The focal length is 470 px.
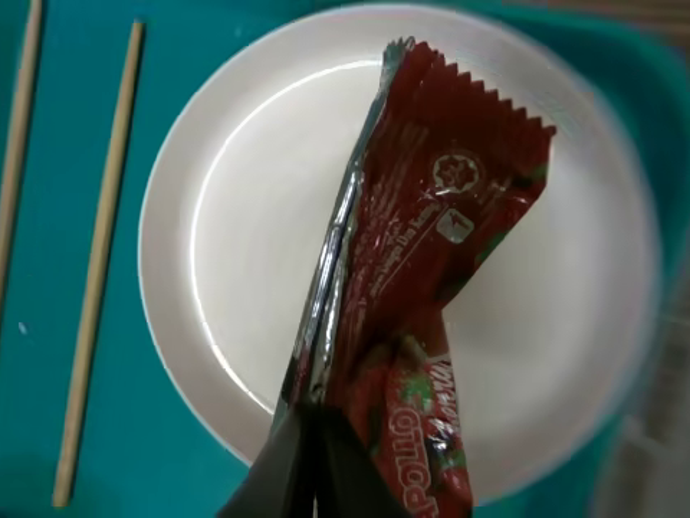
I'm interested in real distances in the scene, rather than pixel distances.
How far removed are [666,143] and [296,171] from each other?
0.130 metres

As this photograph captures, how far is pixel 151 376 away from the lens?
8.77 inches

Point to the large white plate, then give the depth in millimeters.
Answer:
(230,246), 198 millimeters

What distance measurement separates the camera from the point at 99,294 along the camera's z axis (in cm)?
22.1

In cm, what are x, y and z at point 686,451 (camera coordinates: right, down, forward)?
(12.4, 7.0, 17.8)

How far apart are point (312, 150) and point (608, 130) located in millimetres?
102

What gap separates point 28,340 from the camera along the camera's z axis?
0.771 feet

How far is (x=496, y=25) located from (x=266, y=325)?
143 millimetres

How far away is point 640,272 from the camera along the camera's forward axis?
159 millimetres

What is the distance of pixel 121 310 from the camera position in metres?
0.221

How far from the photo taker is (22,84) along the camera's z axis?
21.3cm

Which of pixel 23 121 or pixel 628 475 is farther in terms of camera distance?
pixel 23 121

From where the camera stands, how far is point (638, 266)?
159 millimetres

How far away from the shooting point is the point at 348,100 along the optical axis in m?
0.176

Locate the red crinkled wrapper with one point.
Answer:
(434, 288)

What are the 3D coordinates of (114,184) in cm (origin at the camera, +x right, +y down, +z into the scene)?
(-10.8, -3.5, 21.1)

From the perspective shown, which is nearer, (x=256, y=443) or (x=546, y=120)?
(x=546, y=120)

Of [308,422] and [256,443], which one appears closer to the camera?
[308,422]

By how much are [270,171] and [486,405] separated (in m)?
0.125
